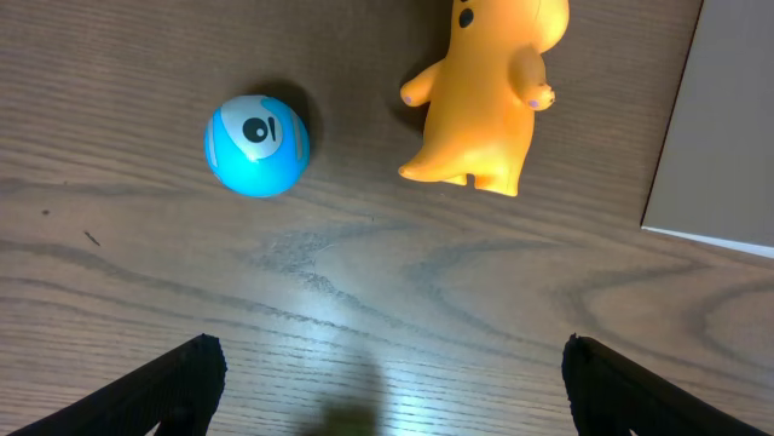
- Wrist image vertical direction from the gripper's centerline for the yellow toy @ column 485, row 90: up
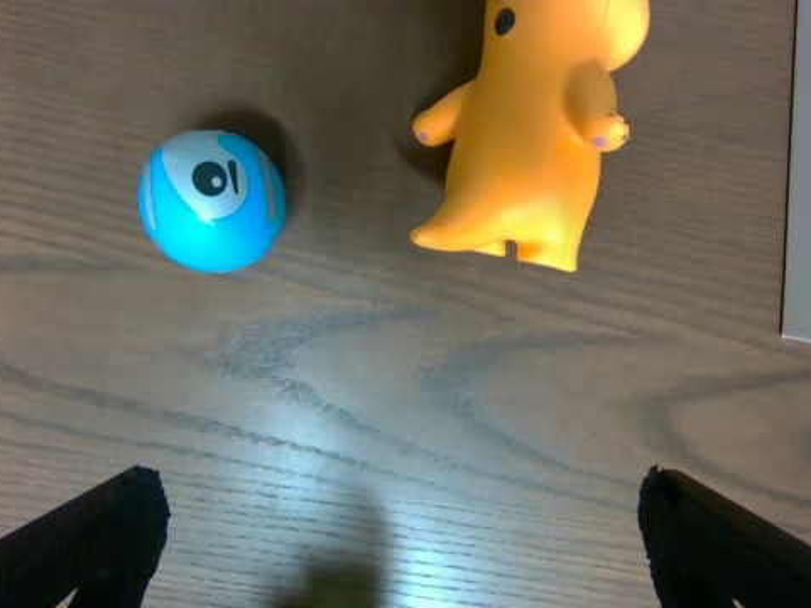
- Wrist image vertical direction from the gripper's centerline for the blue ball @ column 212, row 186: up
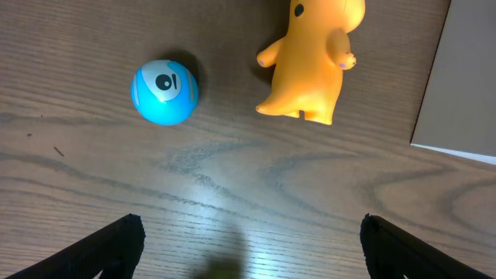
- Wrist image vertical direction from the gripper's centerline for the blue ball @ column 164, row 86: up
